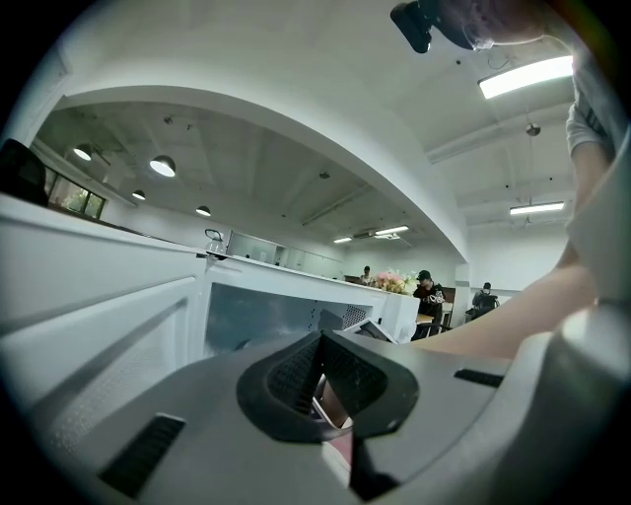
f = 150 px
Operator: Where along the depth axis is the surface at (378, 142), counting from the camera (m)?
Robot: About 1.406m from the camera.
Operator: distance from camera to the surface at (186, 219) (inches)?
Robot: Looks like 147.6in.
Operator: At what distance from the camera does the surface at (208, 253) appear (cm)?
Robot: I'd say 13.2cm.
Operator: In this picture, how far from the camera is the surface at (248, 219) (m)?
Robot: It's 4.367m away.
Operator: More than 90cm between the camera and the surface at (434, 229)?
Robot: yes
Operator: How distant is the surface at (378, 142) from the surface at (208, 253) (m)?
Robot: Somewhere around 1.988m.
